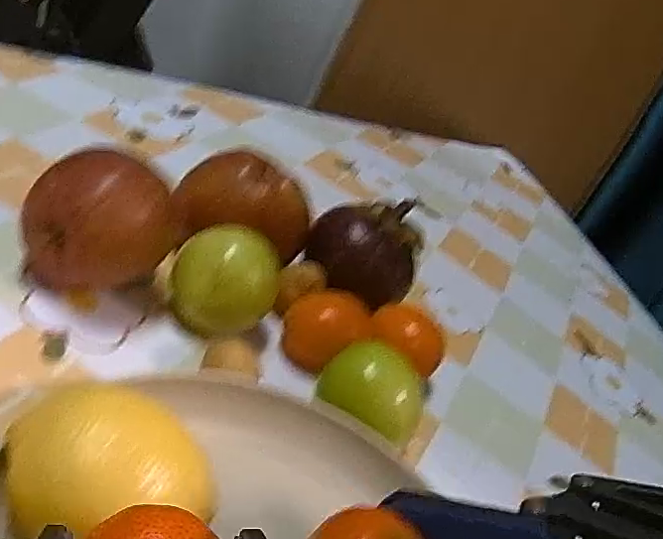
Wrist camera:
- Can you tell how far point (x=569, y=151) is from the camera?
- 0.770 metres.
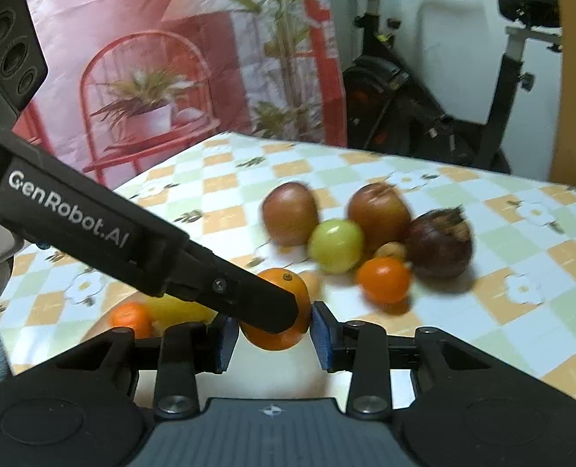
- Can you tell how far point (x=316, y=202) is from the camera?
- 0.299 metres.
